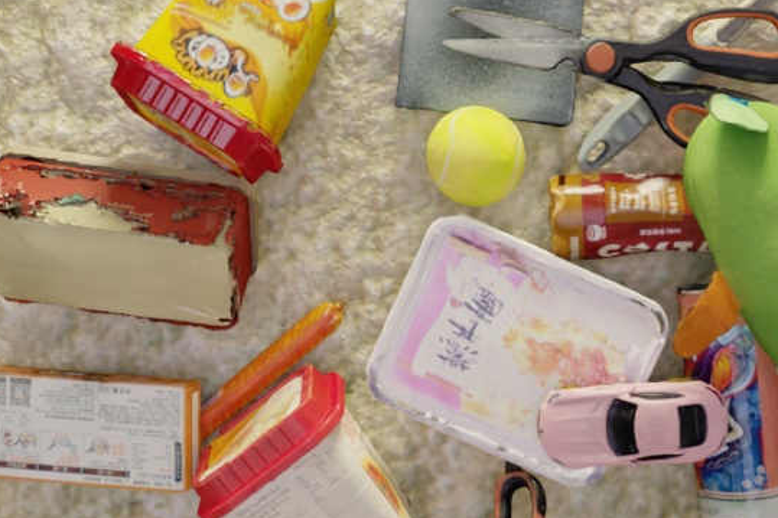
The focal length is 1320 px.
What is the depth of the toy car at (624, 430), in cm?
85.1
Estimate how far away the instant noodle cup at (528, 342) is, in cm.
89.2
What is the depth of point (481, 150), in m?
0.840
